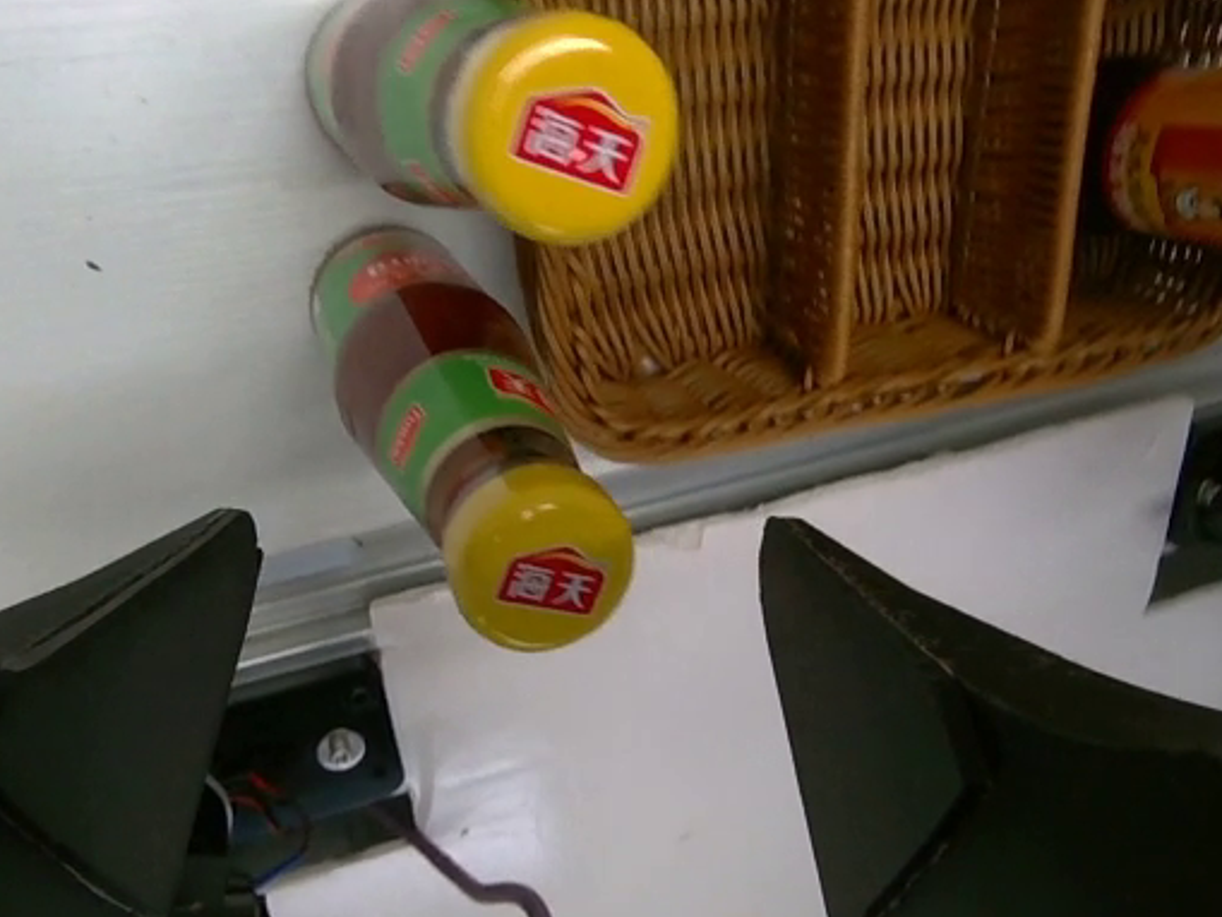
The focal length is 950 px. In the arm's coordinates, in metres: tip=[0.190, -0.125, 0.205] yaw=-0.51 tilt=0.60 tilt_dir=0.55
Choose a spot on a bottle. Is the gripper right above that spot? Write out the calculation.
Bottle: at (440, 385)
Where the gripper would land: (476, 496)
Gap right in the image: about 0.003 m
Gap up in the image: about 0.006 m
Image right, in the arm's axes = (cos(yaw), sin(yaw)) = (cos(-0.51), sin(-0.51)) = (0.873, -0.488)
Image up, in the arm's axes = (-sin(yaw), cos(yaw)) = (0.488, 0.873)
Move = gap right * image right + gap up * image up = 0.003 * (0.873, -0.488) + 0.006 * (0.488, 0.873) = (0.006, 0.004) m
Target = tip + move = (0.190, -0.125) + (0.006, 0.004) = (0.196, -0.121) m
Distance to move = sqrt(0.006^2 + 0.004^2) = 0.007 m
Lined up (within 0.02 m)? 0.007 < 0.02, so yes
